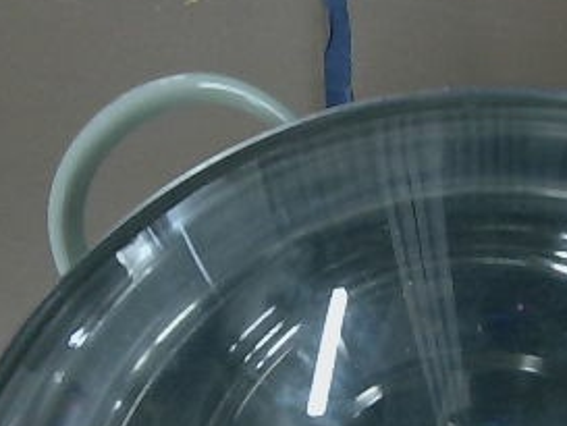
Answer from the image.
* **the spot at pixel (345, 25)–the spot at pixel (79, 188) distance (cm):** 15.1
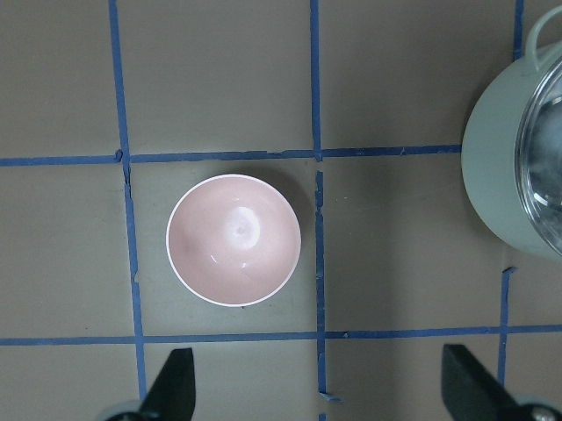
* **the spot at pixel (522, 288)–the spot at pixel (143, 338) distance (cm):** 49.9
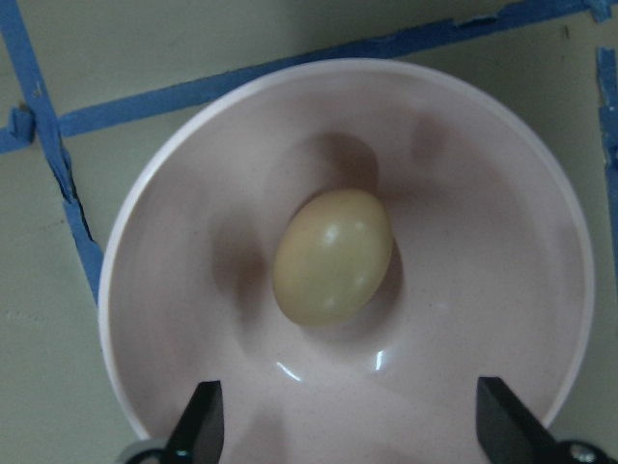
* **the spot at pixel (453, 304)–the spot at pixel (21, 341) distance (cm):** 19.4
